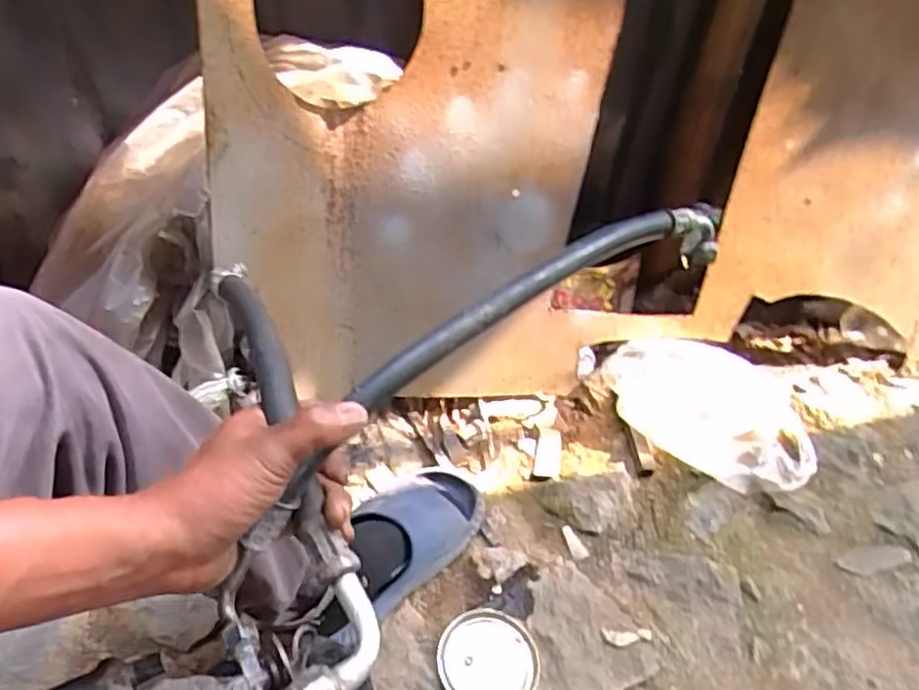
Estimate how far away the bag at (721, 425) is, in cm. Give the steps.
Opposite edges: (608, 356), (818, 467)
True span ≈ 32.1 cm
Apparent span = sqrt((818 - 608)^2 + (467 - 356)^2) = 238 px
Focal length ≈ 680 px
Distance from the camera = focal length * true span / apparent span = 680 * 32.1 / 238 = 91.7 cm
